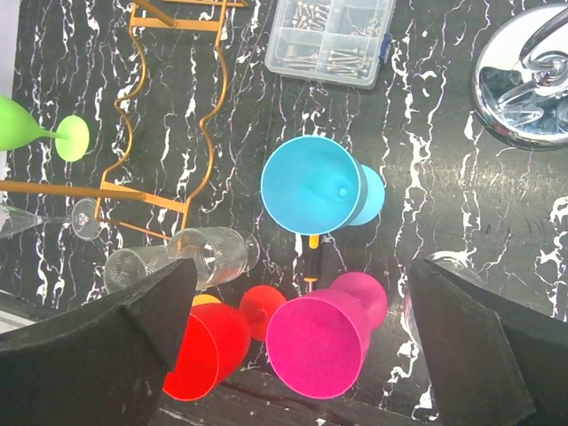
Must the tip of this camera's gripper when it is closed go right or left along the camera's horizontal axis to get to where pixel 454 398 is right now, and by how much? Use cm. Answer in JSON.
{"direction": "right", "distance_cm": 4.5}

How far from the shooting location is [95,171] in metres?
0.628

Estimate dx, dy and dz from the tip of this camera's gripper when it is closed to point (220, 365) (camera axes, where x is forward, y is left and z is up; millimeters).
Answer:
(194, 57, -116)

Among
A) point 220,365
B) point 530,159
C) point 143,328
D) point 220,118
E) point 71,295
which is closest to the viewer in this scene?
point 143,328

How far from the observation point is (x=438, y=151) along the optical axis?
427 mm

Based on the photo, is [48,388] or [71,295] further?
[71,295]

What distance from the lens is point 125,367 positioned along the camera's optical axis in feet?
0.304

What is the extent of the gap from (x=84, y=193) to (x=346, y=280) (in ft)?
1.066

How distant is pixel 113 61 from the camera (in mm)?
615

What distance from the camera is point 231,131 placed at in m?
0.532

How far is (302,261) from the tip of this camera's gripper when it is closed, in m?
0.345

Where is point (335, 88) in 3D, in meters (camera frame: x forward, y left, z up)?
(0.475, -0.064, 0.154)

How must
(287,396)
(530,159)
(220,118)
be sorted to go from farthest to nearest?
(220,118) → (287,396) → (530,159)

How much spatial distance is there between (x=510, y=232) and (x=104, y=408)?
423mm

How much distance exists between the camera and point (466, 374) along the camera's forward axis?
0.093 meters

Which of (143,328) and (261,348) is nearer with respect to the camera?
(143,328)

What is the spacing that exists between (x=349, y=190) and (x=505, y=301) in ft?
1.008

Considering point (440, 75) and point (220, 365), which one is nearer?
point (220, 365)

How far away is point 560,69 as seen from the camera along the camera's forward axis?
36.0cm

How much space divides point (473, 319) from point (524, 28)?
0.412 meters

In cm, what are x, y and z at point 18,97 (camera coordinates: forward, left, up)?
(70.0, 46.5, 20.3)

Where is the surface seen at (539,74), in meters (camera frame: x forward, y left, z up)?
(0.371, -0.257, 0.139)

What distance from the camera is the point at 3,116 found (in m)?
0.517

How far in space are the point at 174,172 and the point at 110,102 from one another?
0.167 metres

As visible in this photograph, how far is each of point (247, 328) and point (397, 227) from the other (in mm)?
204

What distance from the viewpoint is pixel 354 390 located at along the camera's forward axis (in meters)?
0.464

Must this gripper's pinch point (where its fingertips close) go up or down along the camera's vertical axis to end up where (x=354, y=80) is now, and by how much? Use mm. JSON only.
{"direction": "up", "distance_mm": 168}
